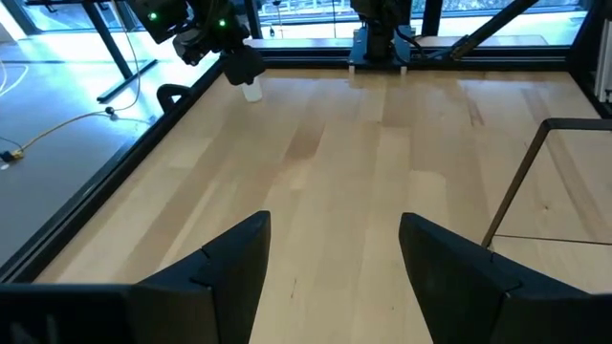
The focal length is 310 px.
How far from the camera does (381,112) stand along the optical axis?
55.2 centimetres

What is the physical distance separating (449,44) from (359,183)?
1.408 ft

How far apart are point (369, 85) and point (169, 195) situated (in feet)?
1.392

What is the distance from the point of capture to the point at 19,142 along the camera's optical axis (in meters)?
2.253

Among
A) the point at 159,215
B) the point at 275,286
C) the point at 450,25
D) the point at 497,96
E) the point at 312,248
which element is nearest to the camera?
the point at 275,286

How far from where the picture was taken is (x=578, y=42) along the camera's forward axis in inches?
21.76

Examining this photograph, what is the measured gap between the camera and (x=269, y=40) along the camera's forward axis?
2.639ft

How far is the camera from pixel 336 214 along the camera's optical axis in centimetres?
39.9

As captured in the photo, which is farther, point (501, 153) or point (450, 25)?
point (450, 25)

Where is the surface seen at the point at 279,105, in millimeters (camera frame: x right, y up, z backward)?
(-57, 136, -606)

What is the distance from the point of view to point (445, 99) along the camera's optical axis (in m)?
0.559

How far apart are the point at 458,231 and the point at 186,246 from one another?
0.330 metres

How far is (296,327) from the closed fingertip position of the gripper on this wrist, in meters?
0.236

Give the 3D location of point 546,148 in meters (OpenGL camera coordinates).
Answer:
(0.343, 0.038, -0.443)

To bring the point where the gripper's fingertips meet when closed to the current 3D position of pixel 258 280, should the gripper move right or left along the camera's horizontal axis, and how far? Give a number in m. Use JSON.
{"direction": "left", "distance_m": 0.024}

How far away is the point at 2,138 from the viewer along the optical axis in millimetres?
2323

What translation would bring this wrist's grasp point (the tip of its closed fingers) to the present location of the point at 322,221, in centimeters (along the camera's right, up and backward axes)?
(0.7, -3.9, -28.4)

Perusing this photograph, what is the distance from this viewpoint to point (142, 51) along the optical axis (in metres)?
3.144

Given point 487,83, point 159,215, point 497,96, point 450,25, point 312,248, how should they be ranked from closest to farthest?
point 312,248
point 159,215
point 497,96
point 487,83
point 450,25

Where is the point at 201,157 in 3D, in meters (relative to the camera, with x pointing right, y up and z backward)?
(-0.180, 0.030, -0.516)

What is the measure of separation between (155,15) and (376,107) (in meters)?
0.372

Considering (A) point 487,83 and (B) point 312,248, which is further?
(A) point 487,83

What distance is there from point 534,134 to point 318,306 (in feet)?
1.362

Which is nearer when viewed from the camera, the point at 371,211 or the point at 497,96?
the point at 371,211

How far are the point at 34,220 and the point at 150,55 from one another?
2.026 meters

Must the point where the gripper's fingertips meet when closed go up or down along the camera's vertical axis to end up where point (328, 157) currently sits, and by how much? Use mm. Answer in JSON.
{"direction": "up", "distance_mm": 47}

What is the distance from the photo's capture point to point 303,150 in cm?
49.9
